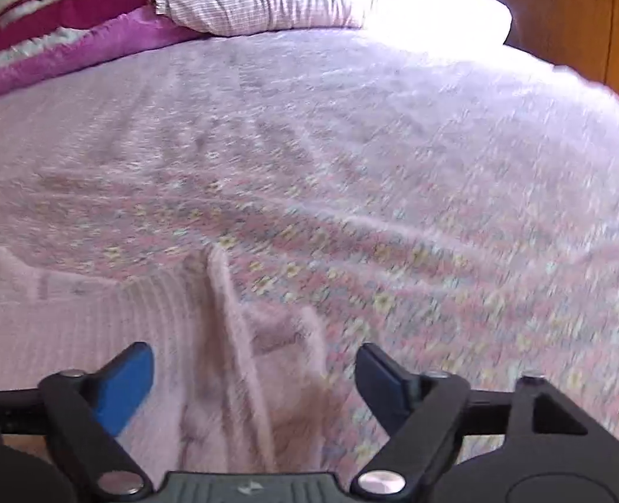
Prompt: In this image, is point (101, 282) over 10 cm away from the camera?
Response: Yes.

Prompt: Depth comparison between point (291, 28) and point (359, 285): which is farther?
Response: Point (291, 28).

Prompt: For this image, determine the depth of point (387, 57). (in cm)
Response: About 69.1 cm.

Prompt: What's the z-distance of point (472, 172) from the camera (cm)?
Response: About 32.6 cm.

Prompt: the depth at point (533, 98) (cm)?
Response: About 50.5 cm.

